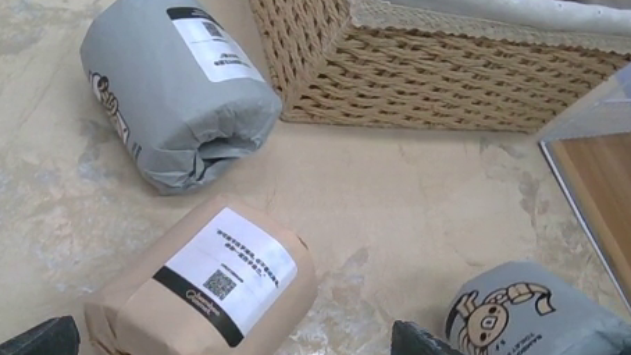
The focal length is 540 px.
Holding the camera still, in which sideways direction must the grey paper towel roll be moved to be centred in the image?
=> right
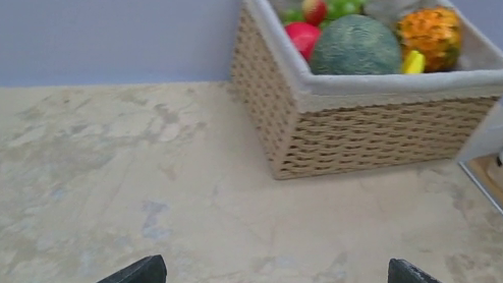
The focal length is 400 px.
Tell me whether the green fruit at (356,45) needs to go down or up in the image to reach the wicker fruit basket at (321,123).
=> down
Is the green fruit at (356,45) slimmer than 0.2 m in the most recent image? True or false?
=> True.
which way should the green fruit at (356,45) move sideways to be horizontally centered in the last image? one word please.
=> left
